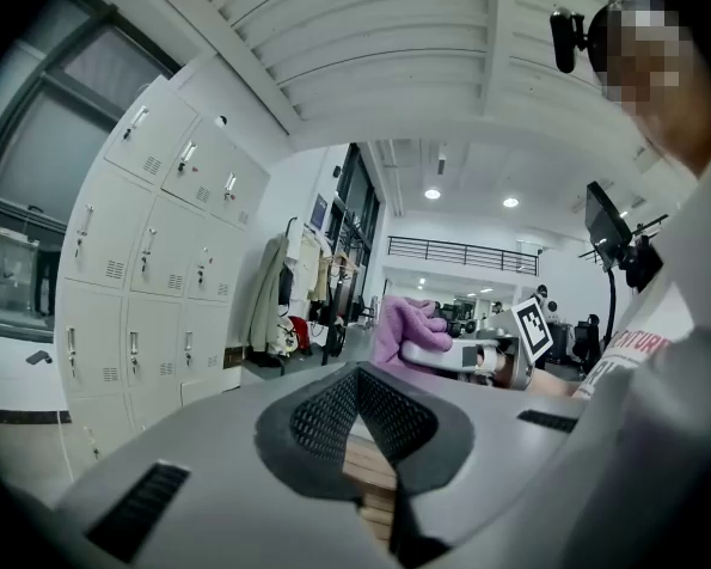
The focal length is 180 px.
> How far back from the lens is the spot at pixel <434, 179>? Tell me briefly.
Relative to the camera, the spot at pixel <434, 179> sits at a depth of 510.4 cm.
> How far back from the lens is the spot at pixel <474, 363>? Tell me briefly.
Relative to the camera, the spot at pixel <474, 363> sits at a depth of 15.3 cm.
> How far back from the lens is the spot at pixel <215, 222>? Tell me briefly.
Relative to the camera, the spot at pixel <215, 222> sits at a depth of 81.2 cm.
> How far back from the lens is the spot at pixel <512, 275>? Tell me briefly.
Relative to the camera, the spot at pixel <512, 275> sits at a depth of 539.6 cm.
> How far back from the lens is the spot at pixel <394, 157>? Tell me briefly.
Relative to the camera, the spot at pixel <394, 157> sits at a depth of 442.0 cm.
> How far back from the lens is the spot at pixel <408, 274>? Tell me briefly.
Relative to the camera, the spot at pixel <408, 274> sits at a depth of 667.1 cm.
